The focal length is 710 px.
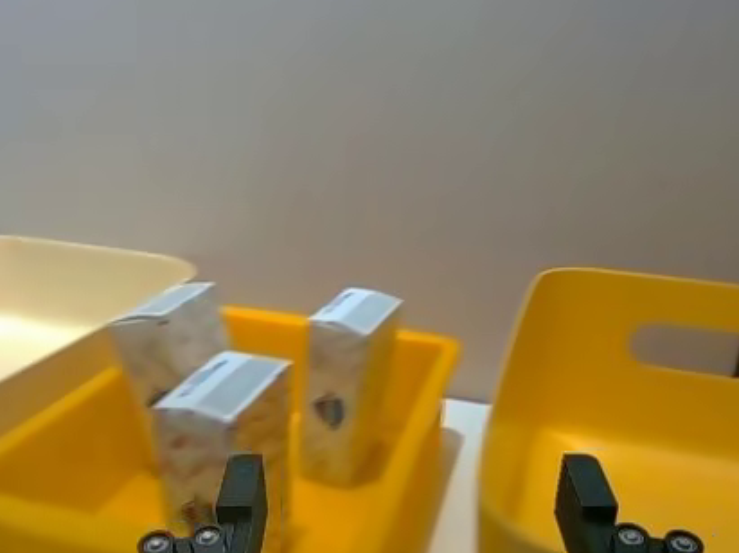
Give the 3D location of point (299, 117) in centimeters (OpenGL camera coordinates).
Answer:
(-4.9, 11.1, -50.6)

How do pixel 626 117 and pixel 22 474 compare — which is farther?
pixel 626 117

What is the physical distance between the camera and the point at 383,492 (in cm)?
28.0

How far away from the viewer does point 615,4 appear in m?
0.43

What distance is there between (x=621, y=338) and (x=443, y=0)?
9.47 inches

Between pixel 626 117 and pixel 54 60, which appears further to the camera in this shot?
pixel 54 60

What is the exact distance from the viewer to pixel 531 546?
0.586 ft

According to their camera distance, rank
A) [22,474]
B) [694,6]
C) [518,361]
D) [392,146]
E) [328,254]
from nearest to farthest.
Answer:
[22,474] < [518,361] < [694,6] < [392,146] < [328,254]

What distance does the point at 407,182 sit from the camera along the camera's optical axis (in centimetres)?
49.6

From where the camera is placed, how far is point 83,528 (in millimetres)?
248

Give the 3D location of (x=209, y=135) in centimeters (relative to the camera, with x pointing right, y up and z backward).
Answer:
(-11.8, 10.3, -53.0)

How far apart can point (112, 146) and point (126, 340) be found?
0.24m

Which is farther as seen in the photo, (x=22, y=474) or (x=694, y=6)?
(x=694, y=6)

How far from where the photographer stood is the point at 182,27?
513 mm

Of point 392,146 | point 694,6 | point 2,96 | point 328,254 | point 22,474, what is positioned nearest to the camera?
point 22,474

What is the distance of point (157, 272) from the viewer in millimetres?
562

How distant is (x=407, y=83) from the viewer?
1.568 ft

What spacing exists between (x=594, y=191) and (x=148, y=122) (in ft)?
1.07

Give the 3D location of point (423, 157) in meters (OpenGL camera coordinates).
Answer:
(0.037, 0.080, -0.488)

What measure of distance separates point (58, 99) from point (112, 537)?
41.9 cm

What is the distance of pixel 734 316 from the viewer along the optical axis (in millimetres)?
424

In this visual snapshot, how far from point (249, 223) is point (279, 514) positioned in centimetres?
26.7
